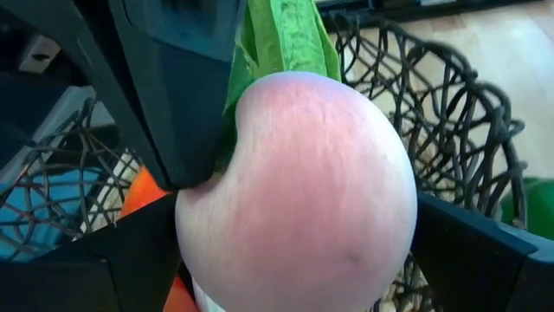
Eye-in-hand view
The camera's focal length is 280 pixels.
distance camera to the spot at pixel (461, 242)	75 millimetres.
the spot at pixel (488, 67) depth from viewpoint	309 millimetres.
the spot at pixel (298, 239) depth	67 millimetres.
